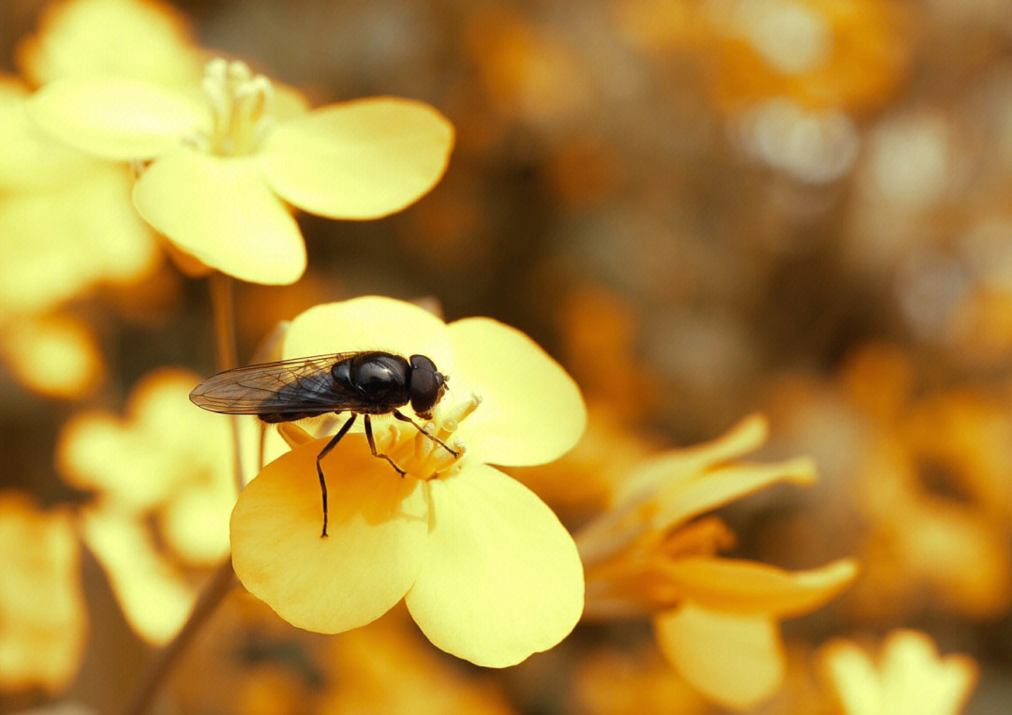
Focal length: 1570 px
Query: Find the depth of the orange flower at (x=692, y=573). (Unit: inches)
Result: 2.4 in
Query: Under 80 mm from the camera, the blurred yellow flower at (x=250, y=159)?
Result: Yes
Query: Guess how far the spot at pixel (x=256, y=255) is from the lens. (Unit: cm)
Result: 5.4 cm
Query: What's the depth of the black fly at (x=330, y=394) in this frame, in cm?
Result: 5.6 cm
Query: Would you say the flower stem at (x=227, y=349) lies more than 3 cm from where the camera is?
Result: Yes
